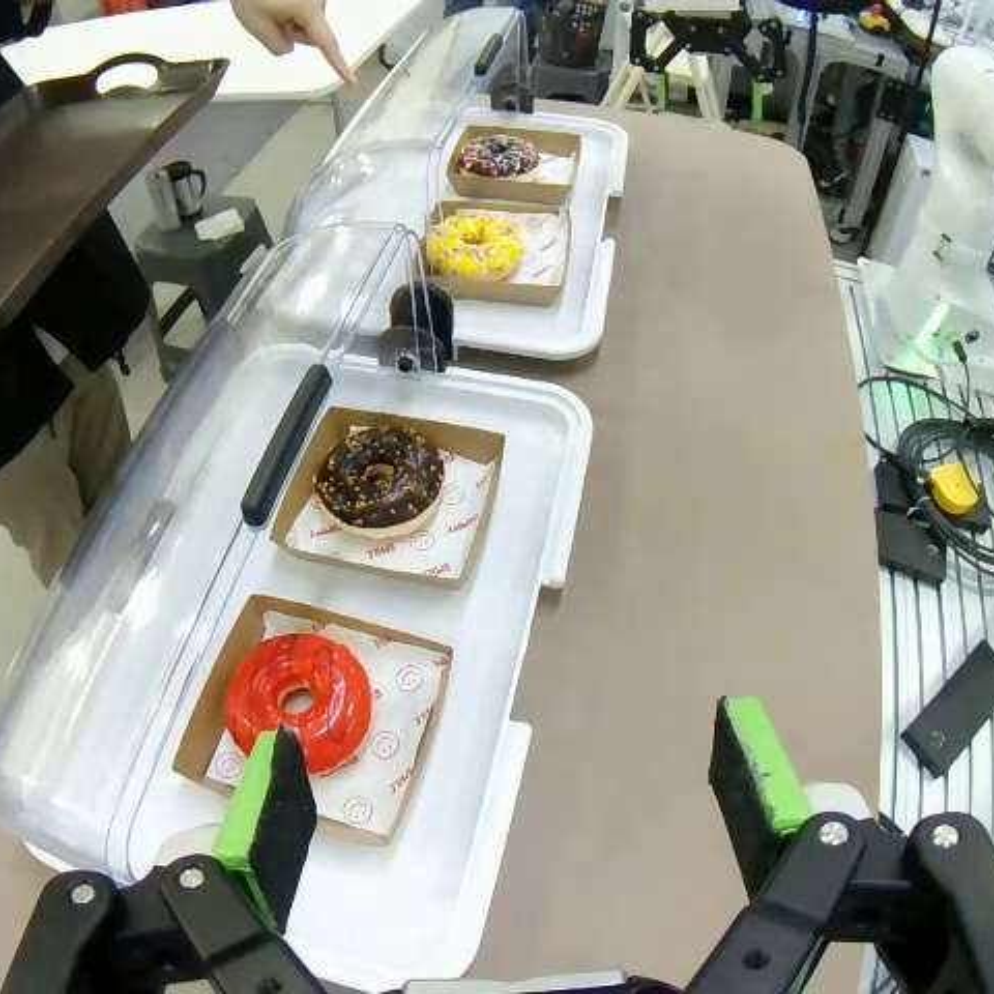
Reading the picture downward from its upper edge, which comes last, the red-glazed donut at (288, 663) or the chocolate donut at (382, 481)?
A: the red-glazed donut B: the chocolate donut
A
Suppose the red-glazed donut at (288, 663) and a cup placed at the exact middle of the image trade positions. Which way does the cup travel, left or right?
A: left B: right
A
